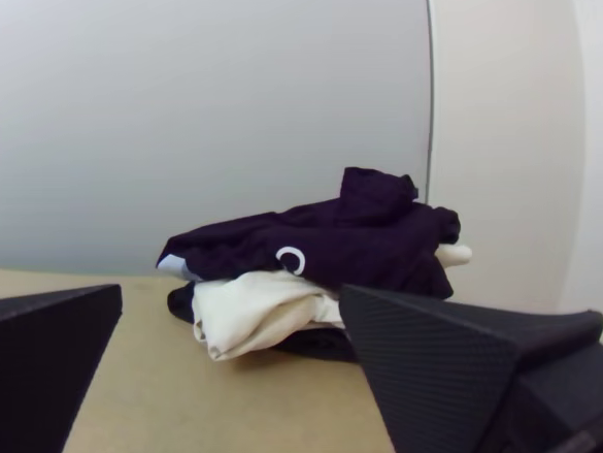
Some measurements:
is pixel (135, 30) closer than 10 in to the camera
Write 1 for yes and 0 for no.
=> 0
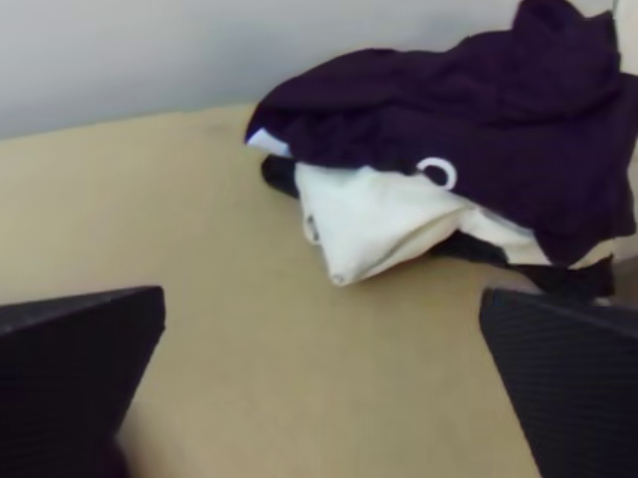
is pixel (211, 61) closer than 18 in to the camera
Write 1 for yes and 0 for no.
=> 0
